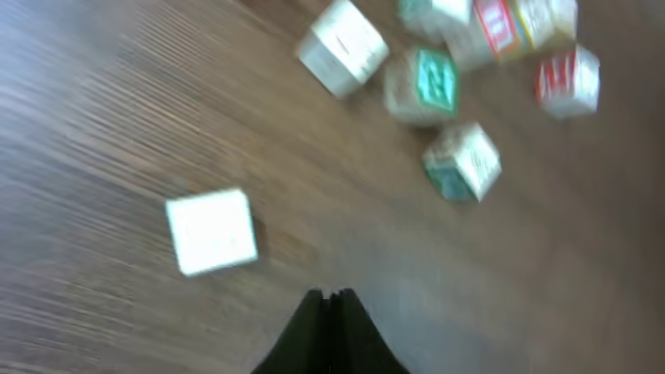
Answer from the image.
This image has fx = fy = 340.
Which of pixel (543, 266) and pixel (337, 113) is at the front, depth-wise?
Pixel (337, 113)
More than 0.2 metres between the camera and pixel (642, 218)?
Yes
Depth-wise, which is further back, pixel (123, 205) or pixel (427, 119)?
Pixel (427, 119)
Tell me the distance between the camera and pixel (490, 169). (in m)
0.209 metres
Distance, pixel (123, 205) to pixel (642, 218)? (in m)
0.458 metres
How much is the distance from pixel (490, 169) to pixel (543, 266)? (in m)
0.123 metres
I'd like the distance from the camera to pixel (248, 72). (in m)
0.178 metres
